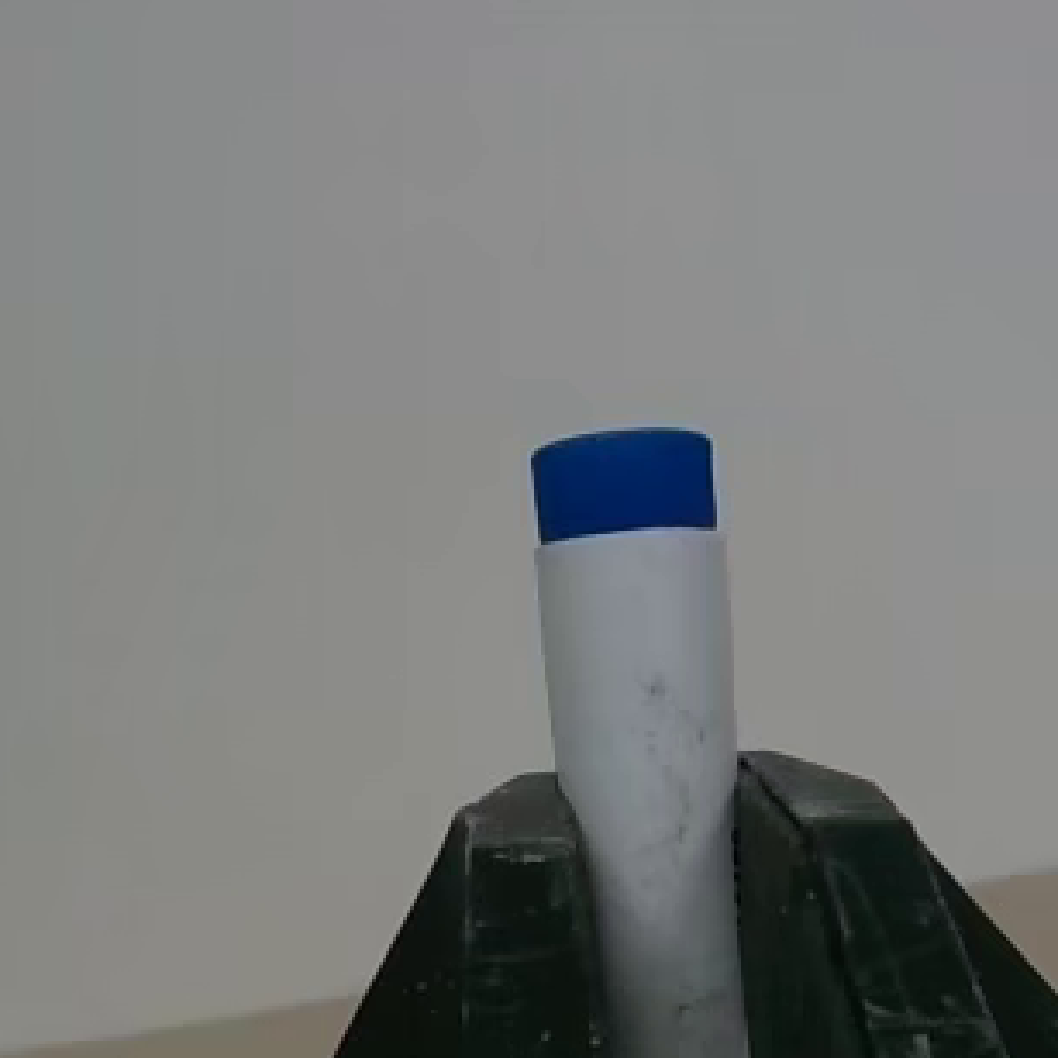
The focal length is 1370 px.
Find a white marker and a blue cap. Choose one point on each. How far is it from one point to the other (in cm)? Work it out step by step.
White marker: pixel (632, 570), depth ~ 8.9 cm
Blue cap: pixel (608, 480), depth ~ 9.0 cm
Gap in the image plane ~ 0.6 cm
Depth gap = 9.0 - 8.9 = 0.1 cm
Straight-line distance = sqrt(gap in the image plane**2 + depth gap**2) = sqrt(0.6**2 + 0.1**2) = 0.6 cm
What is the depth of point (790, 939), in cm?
7.6
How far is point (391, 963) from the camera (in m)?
0.073
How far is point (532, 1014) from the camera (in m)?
0.067
